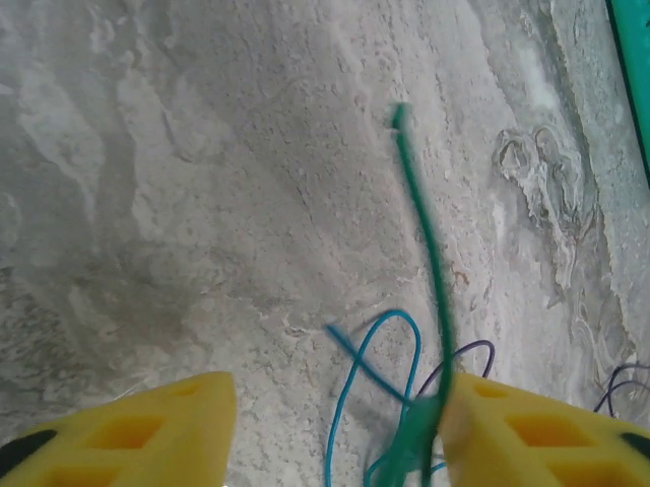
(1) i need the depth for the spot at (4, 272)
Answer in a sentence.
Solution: From the viewpoint of this photo, the spot at (4, 272) is 0.085 m away.
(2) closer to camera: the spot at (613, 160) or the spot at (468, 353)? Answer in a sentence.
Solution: Between the spot at (613, 160) and the spot at (468, 353), the one closer to the camera is the spot at (468, 353).
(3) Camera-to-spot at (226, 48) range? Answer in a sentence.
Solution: The range from the camera to the spot at (226, 48) is 0.103 m.
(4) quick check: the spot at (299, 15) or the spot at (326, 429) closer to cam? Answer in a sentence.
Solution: Comparing how far the spot at (299, 15) and the spot at (326, 429) are from the camera, the nearer is the spot at (299, 15).
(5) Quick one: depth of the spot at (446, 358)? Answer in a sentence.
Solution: By my estimate, the spot at (446, 358) is 0.168 m from the camera.
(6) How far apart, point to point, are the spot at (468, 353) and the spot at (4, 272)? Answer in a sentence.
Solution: The Euclidean distance from the spot at (468, 353) to the spot at (4, 272) measures 0.166 m.
